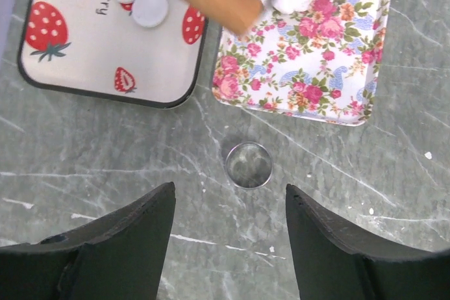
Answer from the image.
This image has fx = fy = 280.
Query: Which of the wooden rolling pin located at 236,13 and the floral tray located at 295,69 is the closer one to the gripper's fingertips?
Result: wooden rolling pin
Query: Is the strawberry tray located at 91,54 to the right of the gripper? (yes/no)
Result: No.
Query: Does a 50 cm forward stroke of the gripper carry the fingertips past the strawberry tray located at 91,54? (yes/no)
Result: Yes.
